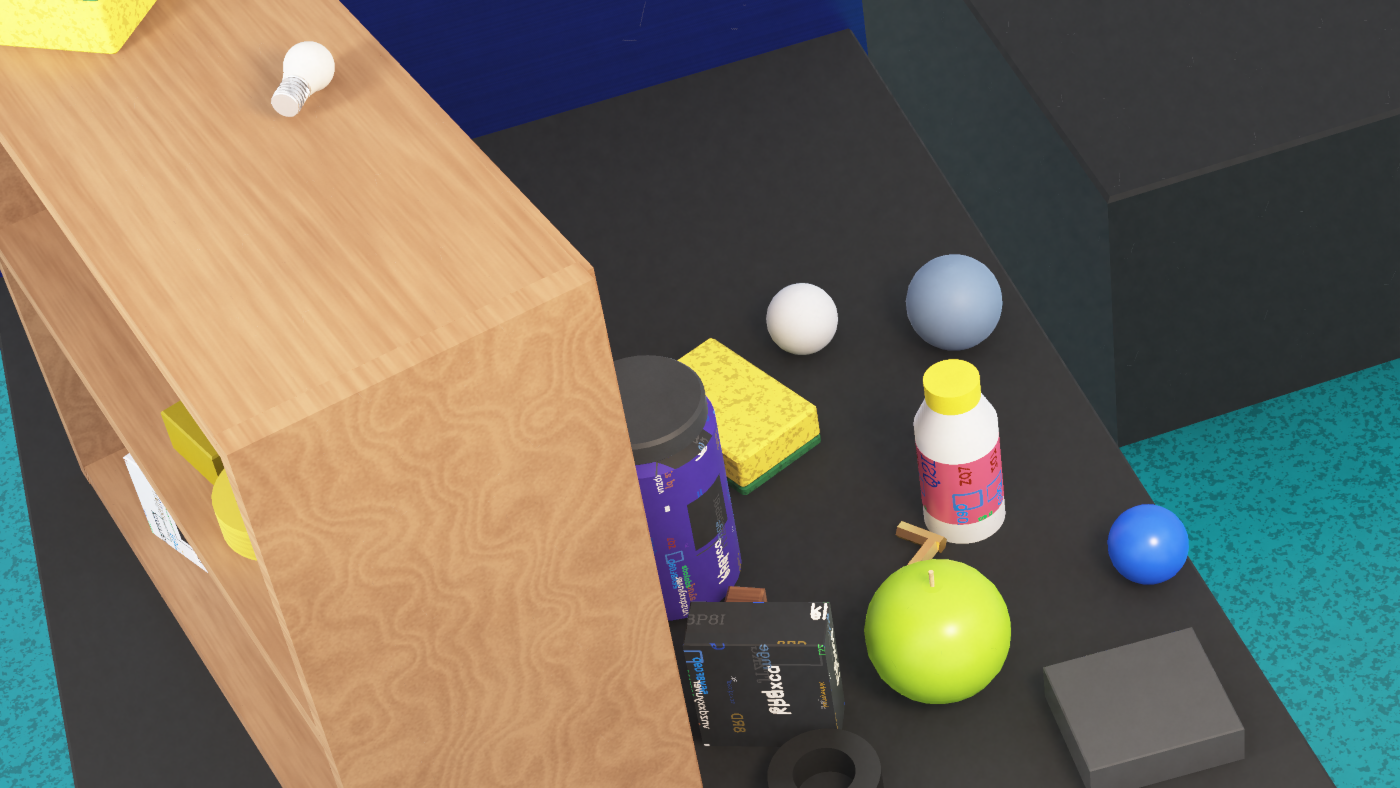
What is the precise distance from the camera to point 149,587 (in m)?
1.555

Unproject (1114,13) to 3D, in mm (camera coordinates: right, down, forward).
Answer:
(391, -359, 2552)

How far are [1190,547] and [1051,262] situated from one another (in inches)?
12.39

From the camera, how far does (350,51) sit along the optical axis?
4.124 feet

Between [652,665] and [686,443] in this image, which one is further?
[686,443]

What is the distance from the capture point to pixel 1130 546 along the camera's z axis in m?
1.427

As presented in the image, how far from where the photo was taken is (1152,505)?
1441 mm

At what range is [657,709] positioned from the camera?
128.2cm

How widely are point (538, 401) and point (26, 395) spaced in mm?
666

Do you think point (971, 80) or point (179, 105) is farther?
point (971, 80)

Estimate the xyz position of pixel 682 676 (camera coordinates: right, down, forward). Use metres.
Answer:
(-0.009, 0.151, 1.450)

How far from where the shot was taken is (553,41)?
1.802 meters

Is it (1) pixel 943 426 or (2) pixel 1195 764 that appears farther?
(1) pixel 943 426

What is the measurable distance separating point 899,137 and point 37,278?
0.587 m

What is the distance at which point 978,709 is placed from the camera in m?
1.405

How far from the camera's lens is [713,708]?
54.70 inches

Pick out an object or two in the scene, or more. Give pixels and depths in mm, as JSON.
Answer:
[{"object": "ball", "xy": [802, 319], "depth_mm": 1596}, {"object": "sponge", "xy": [753, 416], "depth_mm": 1550}]

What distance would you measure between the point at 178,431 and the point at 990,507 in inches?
17.57
